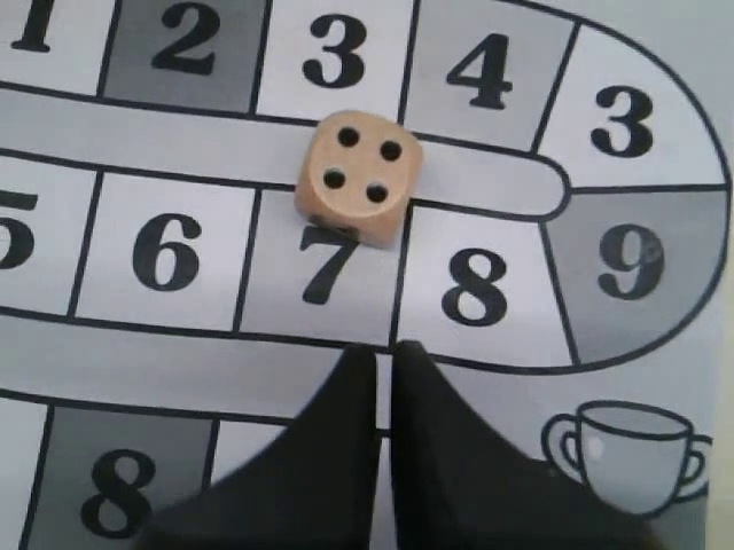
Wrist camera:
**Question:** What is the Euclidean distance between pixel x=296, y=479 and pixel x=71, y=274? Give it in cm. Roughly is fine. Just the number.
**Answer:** 13

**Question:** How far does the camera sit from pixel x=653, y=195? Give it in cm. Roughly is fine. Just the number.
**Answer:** 17

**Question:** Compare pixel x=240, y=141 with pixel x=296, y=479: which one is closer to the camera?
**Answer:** pixel x=296, y=479

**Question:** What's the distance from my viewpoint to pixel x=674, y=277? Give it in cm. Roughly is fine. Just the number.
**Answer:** 17

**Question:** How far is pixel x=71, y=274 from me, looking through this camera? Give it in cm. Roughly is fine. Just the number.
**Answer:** 17

